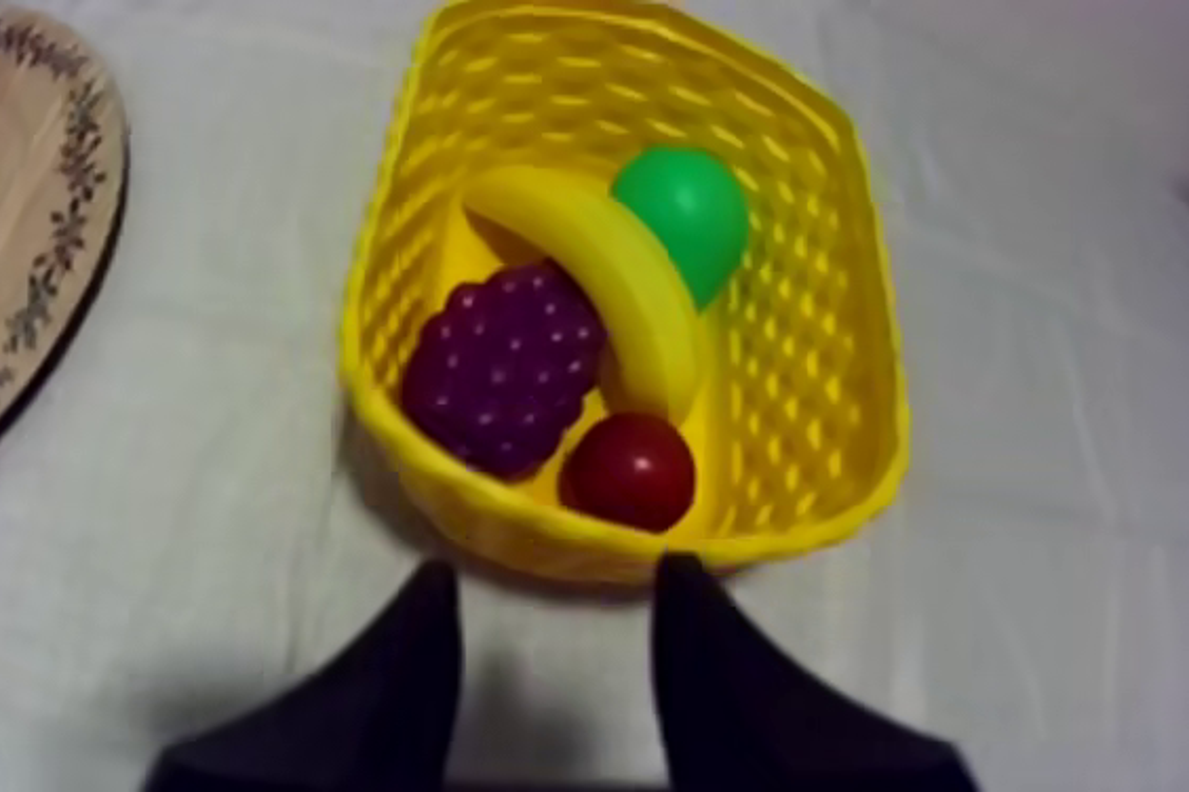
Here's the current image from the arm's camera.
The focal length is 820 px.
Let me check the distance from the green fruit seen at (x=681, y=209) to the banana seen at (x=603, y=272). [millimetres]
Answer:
approx. 46 millimetres
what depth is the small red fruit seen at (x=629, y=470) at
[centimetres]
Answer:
approx. 29.0 centimetres
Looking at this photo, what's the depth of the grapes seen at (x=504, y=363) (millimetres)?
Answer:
approx. 288 millimetres
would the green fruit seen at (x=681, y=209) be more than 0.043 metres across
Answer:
yes
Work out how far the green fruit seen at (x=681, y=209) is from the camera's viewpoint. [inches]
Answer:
approx. 12.8 inches
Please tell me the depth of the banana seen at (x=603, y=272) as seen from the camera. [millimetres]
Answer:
approx. 307 millimetres
